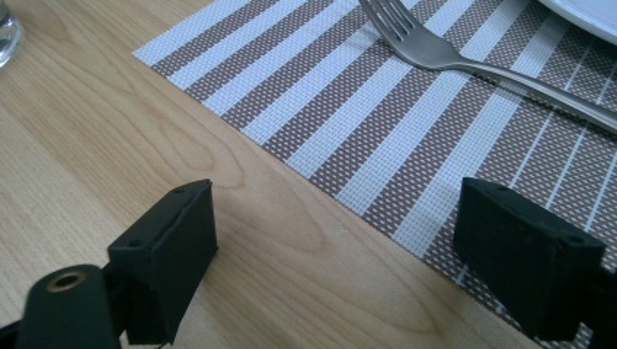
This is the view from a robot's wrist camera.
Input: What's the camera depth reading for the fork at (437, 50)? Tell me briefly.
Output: Maybe 5.6 inches.
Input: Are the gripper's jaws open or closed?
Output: open
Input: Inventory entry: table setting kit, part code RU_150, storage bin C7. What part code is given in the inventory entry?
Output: RU_150
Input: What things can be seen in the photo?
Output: A fork, a striped placemat, part of a white plate, part of a clear glass and two black gripper jaws are in view.
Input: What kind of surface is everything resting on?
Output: a light wooden table
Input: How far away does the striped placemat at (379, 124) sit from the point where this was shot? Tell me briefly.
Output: Around 5.0 inches.
